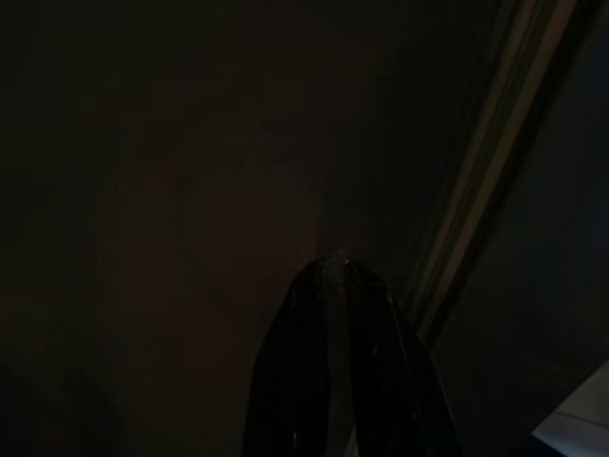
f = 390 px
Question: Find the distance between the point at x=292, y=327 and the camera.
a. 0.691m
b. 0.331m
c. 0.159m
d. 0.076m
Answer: d.

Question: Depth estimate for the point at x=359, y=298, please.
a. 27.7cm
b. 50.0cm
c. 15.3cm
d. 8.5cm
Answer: d.

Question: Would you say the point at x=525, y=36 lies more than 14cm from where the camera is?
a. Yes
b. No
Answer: b.

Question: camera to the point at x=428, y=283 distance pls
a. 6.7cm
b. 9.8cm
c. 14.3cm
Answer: b.

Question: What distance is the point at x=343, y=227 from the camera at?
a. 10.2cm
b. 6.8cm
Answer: a.

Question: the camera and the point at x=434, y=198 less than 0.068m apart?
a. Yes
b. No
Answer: b.

